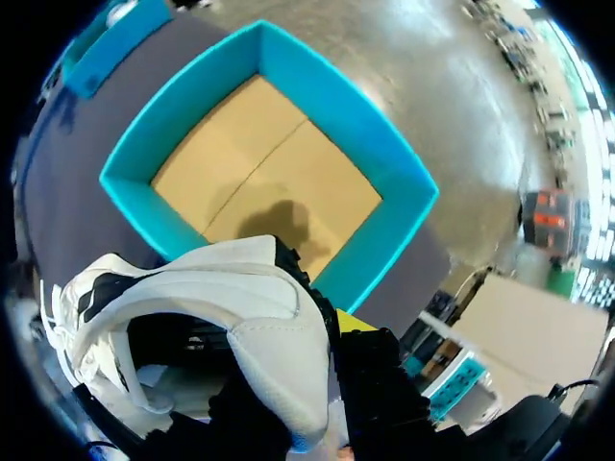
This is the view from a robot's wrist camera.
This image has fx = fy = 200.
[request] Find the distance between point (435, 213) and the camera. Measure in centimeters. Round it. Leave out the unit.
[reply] 144
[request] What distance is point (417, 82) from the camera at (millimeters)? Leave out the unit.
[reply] 1248
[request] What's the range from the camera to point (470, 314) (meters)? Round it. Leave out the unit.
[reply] 1.57
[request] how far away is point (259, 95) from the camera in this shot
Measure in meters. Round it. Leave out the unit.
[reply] 0.29
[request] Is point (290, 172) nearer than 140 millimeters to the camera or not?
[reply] nope
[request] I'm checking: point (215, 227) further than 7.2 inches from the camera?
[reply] yep
